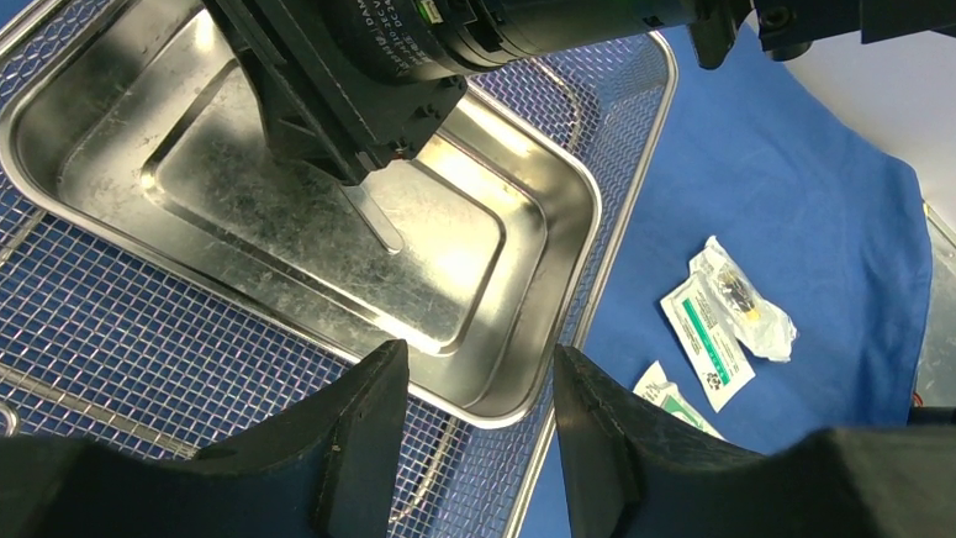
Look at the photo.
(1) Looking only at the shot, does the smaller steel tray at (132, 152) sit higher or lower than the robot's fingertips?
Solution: The smaller steel tray at (132, 152) is higher in the shot.
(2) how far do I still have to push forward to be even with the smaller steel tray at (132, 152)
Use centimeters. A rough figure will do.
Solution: Close to 12 centimeters.
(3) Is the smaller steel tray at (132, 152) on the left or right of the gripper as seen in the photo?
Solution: left
